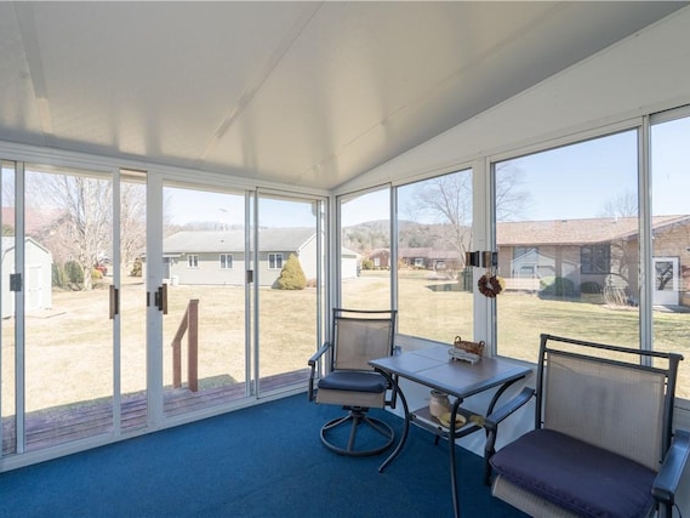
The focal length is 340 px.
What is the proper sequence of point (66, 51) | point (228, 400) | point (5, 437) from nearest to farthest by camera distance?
point (66, 51)
point (5, 437)
point (228, 400)

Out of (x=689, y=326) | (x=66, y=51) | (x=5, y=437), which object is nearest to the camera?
(x=66, y=51)

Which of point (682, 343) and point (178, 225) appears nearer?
point (682, 343)

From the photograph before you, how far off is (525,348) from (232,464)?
7.50 ft

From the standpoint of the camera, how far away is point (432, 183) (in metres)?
3.11

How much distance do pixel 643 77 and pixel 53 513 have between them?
13.7ft

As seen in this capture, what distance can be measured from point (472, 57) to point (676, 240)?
1473 mm

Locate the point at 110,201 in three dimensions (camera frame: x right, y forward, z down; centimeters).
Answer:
(-198, 281, -48)

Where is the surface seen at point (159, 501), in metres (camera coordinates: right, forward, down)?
(-1.14, 2.05, 1.49)

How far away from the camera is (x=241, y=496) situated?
2.10m

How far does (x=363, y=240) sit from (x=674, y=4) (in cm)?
277

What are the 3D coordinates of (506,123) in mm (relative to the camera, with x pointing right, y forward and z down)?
(1188, 2492, -1003)

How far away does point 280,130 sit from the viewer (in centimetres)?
246

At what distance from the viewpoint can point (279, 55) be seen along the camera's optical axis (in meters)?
1.67

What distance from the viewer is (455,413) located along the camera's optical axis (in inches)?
75.9

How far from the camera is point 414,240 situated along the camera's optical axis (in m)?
3.26

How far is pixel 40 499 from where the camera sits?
6.74 feet

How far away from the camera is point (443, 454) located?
259 cm

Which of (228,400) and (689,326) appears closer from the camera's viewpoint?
(689,326)

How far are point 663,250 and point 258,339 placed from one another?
3.29 m

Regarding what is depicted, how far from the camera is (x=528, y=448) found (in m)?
1.73

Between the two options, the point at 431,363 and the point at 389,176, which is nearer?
the point at 431,363

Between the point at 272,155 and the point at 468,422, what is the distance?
2.54 meters
